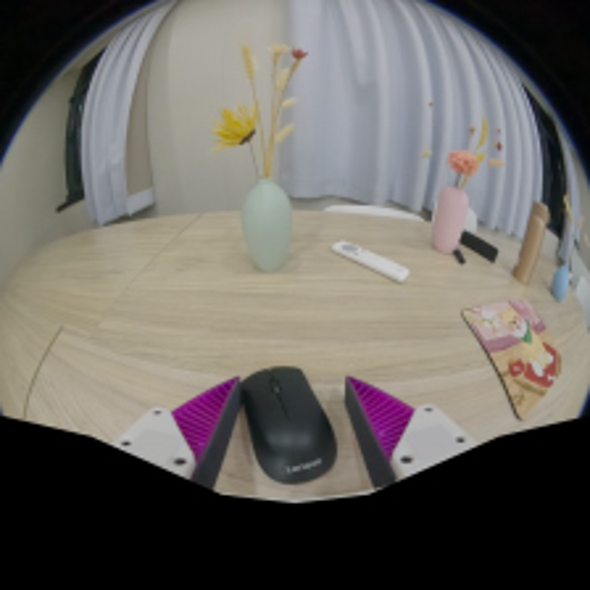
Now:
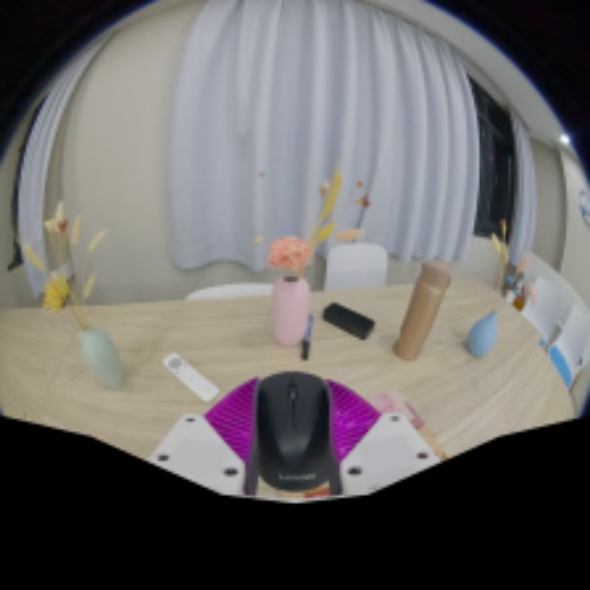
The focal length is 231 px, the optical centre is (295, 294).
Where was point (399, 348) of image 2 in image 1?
[517, 272]
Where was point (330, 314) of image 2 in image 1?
[466, 240]
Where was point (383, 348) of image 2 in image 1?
[506, 271]
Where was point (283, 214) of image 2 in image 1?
[396, 162]
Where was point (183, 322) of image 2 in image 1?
[334, 224]
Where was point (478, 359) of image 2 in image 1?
[558, 302]
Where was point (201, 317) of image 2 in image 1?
[352, 223]
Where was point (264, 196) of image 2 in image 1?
[387, 139]
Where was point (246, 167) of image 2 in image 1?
[367, 113]
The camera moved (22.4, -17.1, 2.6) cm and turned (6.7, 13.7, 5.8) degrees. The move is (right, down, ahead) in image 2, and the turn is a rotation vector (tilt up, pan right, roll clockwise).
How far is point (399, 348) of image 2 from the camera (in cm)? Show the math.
Match in image 1: (517, 272)
Lens distortion: too large to triangulate
Estimated depth ≈ 44.8 cm
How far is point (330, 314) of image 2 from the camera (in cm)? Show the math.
Match in image 1: (466, 240)
Lens distortion: too large to triangulate
Estimated depth ≈ 54.1 cm
